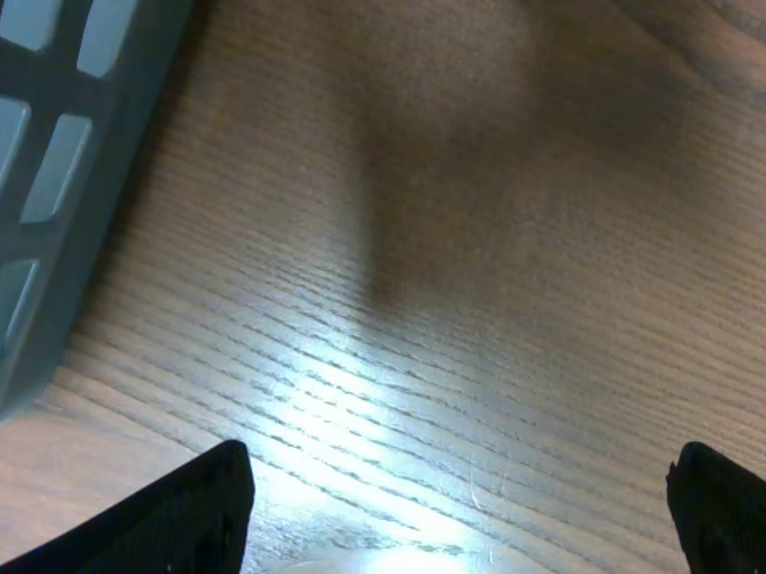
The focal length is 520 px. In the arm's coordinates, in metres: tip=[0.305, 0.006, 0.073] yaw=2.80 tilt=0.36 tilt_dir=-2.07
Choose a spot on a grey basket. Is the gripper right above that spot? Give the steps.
Grey basket: at (55, 62)
Going straight down, the gripper lands at: (439, 361)
Offset right in the image ~ -0.086 m
Offset up in the image ~ 0.081 m
Image right, in the arm's axes = (cos(yaw), sin(yaw)) = (cos(2.80), sin(2.80)) = (-0.942, 0.335)
Image up, in the arm's axes = (-sin(yaw), cos(yaw)) = (-0.335, -0.942)
Move = offset right * image right + offset up * image up = -0.086 * (-0.942, 0.335) + 0.081 * (-0.335, -0.942) = (0.054, -0.105) m
Goal = tip + move = (0.305, 0.006) + (0.054, -0.105) = (0.359, -0.099) m
Distance to move = sqrt(0.054**2 + (-0.105)**2) = 0.118 m
Lined up (within 0.02 m)? 0.118 >= 0.02, so no
